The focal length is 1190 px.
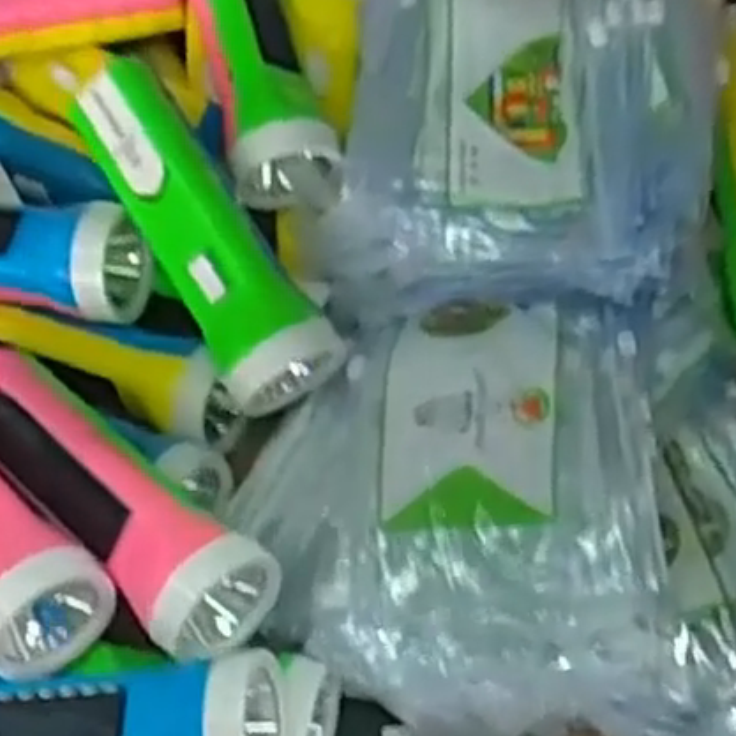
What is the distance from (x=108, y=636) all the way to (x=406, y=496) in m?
0.134

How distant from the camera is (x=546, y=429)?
48.2 centimetres

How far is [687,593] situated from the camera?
47.8cm

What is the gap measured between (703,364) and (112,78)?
0.936 ft

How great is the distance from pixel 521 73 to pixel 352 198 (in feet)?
0.308

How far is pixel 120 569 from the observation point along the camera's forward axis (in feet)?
1.530

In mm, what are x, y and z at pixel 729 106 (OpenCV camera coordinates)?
(173, -124, 574)

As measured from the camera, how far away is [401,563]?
478 mm

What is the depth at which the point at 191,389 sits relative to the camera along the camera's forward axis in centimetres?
53.6

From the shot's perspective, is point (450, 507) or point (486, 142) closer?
point (450, 507)

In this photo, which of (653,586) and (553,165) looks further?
(553,165)

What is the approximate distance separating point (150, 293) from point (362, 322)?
0.107 meters

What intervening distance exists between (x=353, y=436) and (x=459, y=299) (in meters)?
0.078

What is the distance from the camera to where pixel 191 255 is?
529 mm

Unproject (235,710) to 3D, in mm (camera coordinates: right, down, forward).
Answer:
(-46, 119, 411)

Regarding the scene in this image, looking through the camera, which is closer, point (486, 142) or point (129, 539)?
point (129, 539)

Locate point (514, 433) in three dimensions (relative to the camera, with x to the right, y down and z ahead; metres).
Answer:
(0.060, 0.027, 0.486)

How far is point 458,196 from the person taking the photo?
52.7cm

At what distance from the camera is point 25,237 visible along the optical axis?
551 mm

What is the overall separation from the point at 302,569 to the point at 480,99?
221 millimetres

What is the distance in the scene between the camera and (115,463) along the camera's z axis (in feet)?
1.594
